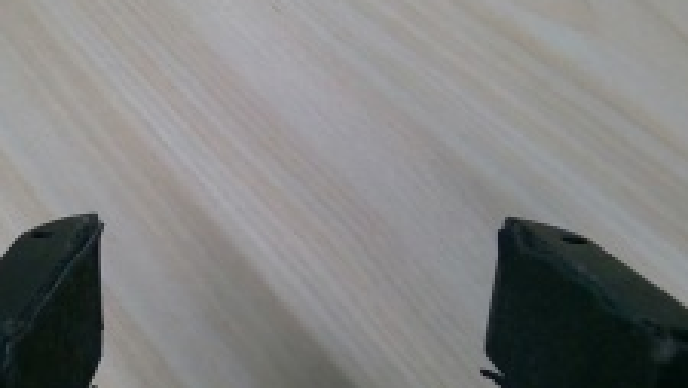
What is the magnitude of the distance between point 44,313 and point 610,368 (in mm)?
62

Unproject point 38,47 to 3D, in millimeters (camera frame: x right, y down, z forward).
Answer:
(-80, -39, 166)

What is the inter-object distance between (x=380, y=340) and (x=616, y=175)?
6.6cm

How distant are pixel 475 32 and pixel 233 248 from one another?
8.2 centimetres

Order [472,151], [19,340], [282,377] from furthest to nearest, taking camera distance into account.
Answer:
1. [472,151]
2. [282,377]
3. [19,340]

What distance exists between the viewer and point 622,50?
175 millimetres

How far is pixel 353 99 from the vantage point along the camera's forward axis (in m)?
0.165

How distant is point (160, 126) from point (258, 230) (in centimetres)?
3.6

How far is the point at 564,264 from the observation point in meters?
0.087

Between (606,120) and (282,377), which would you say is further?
(606,120)

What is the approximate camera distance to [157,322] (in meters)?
0.141

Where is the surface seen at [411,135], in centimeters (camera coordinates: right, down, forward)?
(1.5, -1.4, 16.2)

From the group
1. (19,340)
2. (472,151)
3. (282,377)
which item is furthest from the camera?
(472,151)

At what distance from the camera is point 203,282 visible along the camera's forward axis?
14.5cm

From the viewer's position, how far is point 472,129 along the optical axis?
164 millimetres

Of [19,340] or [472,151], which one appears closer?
[19,340]

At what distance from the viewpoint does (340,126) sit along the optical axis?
162mm

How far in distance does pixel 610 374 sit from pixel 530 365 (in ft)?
0.054

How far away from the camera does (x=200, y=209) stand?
151 mm

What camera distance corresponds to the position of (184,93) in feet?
0.533

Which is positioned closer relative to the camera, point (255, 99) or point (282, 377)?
point (282, 377)

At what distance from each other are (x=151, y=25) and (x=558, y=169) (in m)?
0.106

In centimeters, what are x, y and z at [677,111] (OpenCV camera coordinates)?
(7.6, -1.9, 16.9)
